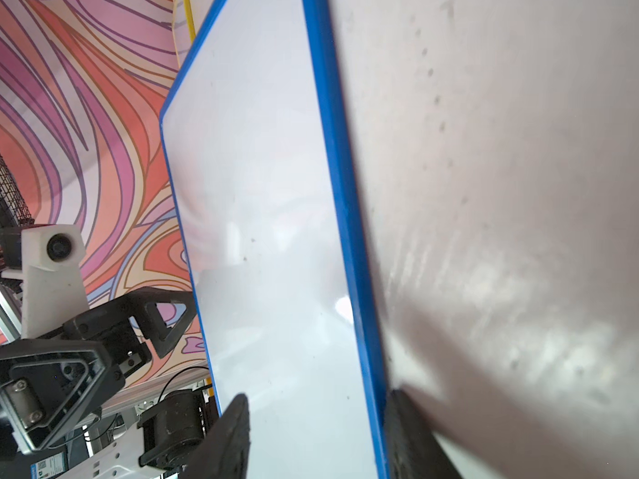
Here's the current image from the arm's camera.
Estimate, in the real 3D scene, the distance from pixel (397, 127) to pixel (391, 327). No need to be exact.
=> 0.05 m
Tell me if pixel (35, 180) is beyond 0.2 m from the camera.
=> yes
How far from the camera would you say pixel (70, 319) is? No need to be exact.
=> 0.26 m
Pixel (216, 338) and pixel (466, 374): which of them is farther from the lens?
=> pixel (216, 338)
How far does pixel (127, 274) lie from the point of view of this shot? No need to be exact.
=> 0.61 m
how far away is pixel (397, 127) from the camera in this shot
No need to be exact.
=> 0.07 m
